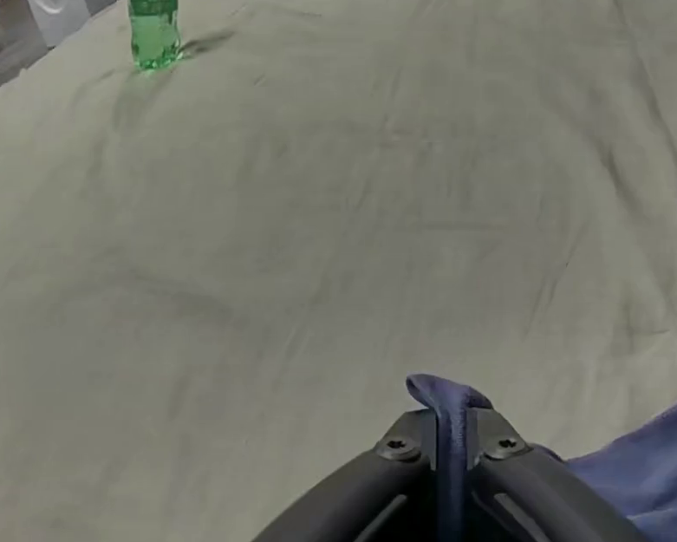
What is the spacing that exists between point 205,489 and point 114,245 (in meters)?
0.19

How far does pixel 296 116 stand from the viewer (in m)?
0.38

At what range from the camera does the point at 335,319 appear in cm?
24.3

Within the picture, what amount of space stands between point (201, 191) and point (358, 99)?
14.0 cm

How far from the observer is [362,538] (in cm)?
7.2

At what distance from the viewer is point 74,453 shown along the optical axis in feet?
0.75

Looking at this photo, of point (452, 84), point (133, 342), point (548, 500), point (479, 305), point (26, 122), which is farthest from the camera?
point (26, 122)

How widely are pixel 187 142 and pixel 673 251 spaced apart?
35.6cm

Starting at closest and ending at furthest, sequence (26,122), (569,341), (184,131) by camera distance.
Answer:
(569,341), (184,131), (26,122)

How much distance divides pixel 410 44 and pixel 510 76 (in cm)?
11.3

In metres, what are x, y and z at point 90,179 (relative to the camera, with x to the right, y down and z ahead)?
(-0.214, -0.070, 0.389)

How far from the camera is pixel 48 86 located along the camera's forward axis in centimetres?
59.1

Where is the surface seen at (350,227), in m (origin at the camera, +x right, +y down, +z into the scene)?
(0.007, -0.025, 0.281)

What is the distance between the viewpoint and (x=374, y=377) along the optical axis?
218mm

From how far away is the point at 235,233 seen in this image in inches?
11.85

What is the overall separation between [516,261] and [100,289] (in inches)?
9.85

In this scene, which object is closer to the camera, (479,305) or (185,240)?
(479,305)

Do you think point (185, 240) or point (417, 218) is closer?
point (417, 218)

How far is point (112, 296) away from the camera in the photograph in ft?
0.96

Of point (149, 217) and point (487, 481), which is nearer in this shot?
point (487, 481)

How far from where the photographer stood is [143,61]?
1.732 ft

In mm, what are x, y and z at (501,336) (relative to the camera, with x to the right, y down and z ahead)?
(72, 31, 213)

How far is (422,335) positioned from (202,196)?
0.620ft
